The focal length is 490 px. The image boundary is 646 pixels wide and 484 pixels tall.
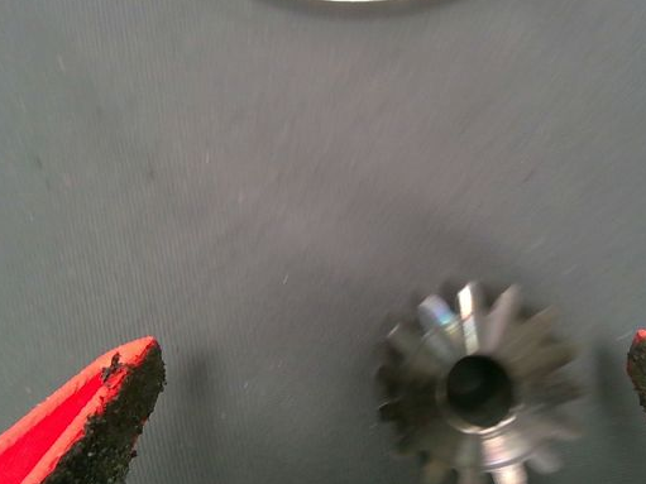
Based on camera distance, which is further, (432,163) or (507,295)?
(432,163)

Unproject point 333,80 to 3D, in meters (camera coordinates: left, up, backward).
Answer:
(-0.003, 0.041, -0.122)

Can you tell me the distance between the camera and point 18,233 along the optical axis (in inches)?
5.15

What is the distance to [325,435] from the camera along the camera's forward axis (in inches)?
4.80

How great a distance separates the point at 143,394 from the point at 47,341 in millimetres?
54

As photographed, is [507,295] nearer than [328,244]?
Yes

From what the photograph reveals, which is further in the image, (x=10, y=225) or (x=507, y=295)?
(x=10, y=225)

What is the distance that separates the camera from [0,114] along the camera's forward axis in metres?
0.13

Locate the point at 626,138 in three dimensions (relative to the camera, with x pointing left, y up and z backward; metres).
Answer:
(-0.076, 0.026, -0.115)

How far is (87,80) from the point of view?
129 mm

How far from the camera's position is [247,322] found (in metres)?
0.12

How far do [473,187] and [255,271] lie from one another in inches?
2.30

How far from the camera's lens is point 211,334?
125 millimetres

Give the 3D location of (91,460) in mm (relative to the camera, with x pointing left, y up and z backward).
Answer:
(34, -32, -75)

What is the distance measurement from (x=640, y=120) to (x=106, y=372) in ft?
0.43

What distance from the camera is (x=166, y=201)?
126 millimetres

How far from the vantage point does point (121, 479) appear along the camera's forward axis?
0.274 ft

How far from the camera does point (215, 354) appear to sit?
0.12 meters

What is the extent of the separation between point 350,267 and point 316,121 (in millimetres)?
38

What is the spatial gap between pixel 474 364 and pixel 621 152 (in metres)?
0.07

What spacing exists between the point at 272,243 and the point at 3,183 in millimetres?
73
